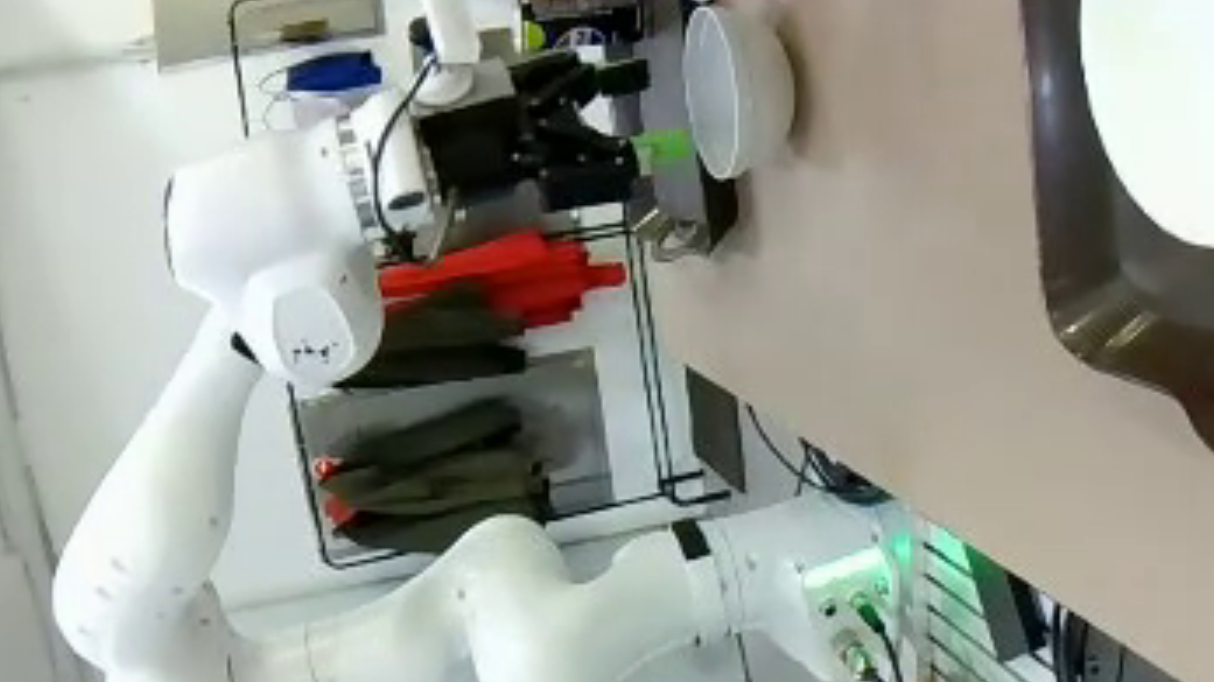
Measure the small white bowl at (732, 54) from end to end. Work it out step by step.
Real size: about 10.1 cm
Opposite edges: (738, 12), (738, 173)
Size in the image = 173 - 12 = 161 px
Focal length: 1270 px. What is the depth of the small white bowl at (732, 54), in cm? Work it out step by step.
Distance from the camera = focal length * real size / size in the image = 1270 * 10.1 / 161 = 79.7 cm
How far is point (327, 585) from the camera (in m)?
4.457
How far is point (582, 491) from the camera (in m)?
4.695
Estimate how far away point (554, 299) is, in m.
4.250
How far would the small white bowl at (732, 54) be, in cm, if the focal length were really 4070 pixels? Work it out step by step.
Distance from the camera = focal length * real size / size in the image = 4070 * 10.1 / 161 = 255.3 cm
